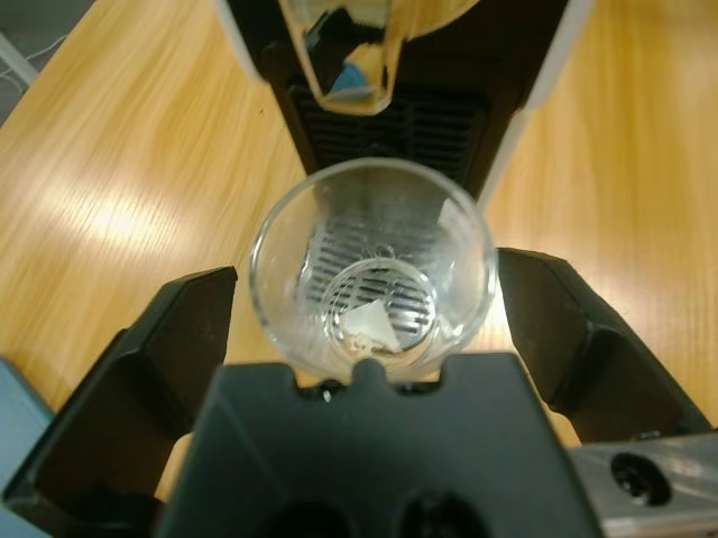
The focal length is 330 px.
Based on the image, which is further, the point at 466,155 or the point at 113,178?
the point at 113,178

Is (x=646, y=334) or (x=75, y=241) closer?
(x=646, y=334)

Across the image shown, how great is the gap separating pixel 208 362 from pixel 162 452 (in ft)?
0.081

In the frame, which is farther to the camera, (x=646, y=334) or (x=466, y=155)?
(x=646, y=334)

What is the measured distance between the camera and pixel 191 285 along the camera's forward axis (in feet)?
0.304

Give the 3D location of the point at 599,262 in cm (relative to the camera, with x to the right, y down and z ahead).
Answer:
(14.3, -1.7, 20.4)

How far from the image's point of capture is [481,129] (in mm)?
114

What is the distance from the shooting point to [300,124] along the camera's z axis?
127 millimetres

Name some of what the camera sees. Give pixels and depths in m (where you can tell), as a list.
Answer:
- glass (373, 270)
- spout (342, 57): 0.070 m

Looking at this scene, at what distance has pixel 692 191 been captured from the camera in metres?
0.215

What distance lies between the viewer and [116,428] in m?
0.068

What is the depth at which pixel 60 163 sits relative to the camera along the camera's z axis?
0.865ft

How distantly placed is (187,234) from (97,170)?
10.5 centimetres

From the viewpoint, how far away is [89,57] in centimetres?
30.4

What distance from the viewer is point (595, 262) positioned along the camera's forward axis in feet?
0.670

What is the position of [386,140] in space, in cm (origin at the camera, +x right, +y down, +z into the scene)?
(0.8, -5.8, 12.9)

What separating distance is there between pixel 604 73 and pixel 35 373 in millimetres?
455

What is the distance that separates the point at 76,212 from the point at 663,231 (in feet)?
1.333
